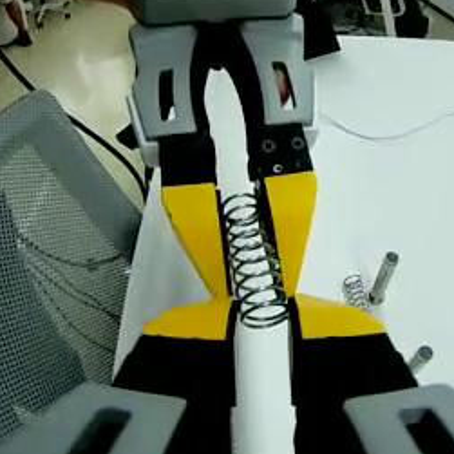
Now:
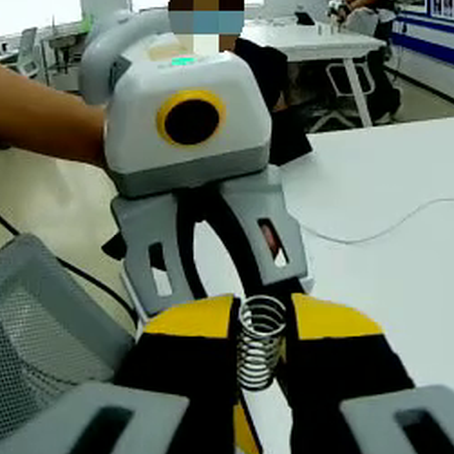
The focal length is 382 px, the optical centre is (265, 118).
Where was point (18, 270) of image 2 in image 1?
[27, 126]
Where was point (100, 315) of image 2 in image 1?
[105, 180]
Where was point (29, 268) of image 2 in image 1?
[39, 124]
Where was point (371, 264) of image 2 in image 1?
[389, 162]
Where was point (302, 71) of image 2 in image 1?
out of view
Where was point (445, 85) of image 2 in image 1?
out of view
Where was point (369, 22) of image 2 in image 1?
out of view
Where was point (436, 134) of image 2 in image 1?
out of view
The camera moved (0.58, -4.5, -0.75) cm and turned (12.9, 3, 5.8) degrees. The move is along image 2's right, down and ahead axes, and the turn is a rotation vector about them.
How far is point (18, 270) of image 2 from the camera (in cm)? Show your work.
Match in image 1: (27, 126)
Lens distortion: too large to triangulate
Depth by eye ~ 26.1 cm
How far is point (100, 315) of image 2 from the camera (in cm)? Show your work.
Match in image 1: (105, 180)
Lens distortion: too large to triangulate
Depth by eye ~ 32.3 cm
